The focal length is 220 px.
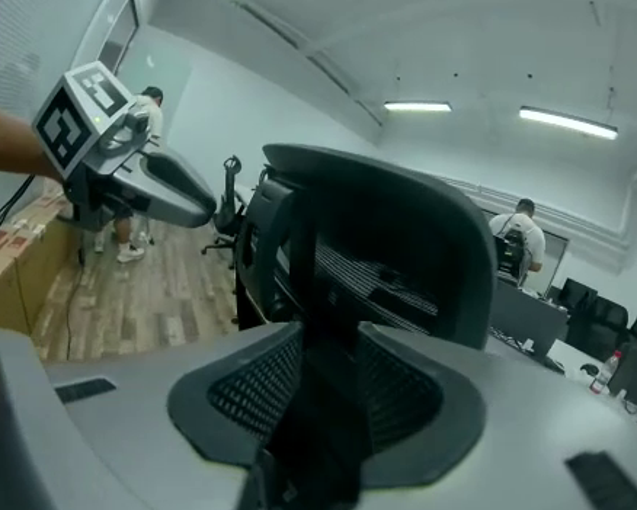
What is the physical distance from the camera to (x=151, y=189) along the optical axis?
0.188m

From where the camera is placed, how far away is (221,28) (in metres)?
2.208

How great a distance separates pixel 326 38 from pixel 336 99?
1486 mm

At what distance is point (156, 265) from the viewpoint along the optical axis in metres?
1.808

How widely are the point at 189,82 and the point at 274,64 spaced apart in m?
1.484

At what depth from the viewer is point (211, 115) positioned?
285.9 centimetres

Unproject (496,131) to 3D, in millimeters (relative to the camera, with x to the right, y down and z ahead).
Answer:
(3262, -2142, 2881)

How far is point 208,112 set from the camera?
2.813 m

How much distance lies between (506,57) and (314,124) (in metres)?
3.429

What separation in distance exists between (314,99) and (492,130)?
349.9 cm

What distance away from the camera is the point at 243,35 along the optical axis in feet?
7.972

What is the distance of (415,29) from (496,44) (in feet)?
3.439

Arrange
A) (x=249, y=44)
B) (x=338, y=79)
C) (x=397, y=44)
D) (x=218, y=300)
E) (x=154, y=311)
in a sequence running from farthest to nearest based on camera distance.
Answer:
(x=338, y=79) > (x=249, y=44) > (x=397, y=44) > (x=218, y=300) > (x=154, y=311)

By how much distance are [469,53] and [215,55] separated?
3714mm

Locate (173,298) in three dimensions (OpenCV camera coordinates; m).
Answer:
(-1.104, 0.362, 1.554)

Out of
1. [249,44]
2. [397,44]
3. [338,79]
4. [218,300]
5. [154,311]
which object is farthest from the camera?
[338,79]

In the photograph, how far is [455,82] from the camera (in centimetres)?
242.1

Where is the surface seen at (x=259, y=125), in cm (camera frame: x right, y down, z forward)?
(-105.7, -220.4, 334.1)

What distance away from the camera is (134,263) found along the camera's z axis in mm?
1676

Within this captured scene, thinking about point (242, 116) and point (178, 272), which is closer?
point (178, 272)

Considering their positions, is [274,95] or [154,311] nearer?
[154,311]

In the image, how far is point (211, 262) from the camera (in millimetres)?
2273

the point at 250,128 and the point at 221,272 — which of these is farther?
the point at 250,128
